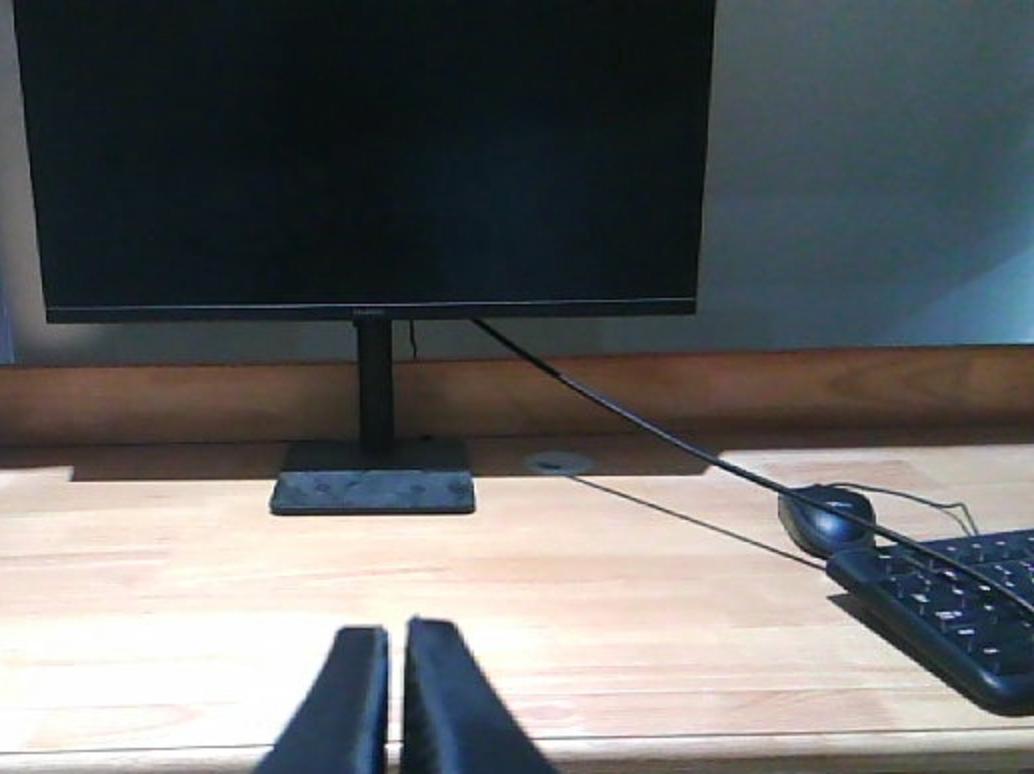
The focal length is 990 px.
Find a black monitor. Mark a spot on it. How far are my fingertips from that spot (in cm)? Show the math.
Where the fingertips would meet: at (394, 694), depth ≈ 12.0 cm
Black monitor: at (363, 161), depth ≈ 78.5 cm
Forward = object depth - fingertip depth = 78.5 - 12.0 = 66.5 cm
Right of the fingertips ≈ -2.4 cm
Down from the fingertips ≈ -25.5 cm
Straight-line distance = √(forward² + right² + down²) = √(66.5² + (-2.4)² + (-25.5)²) = 71.3 cm
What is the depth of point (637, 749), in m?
0.520
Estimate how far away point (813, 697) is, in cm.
55.7
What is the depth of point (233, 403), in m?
0.992
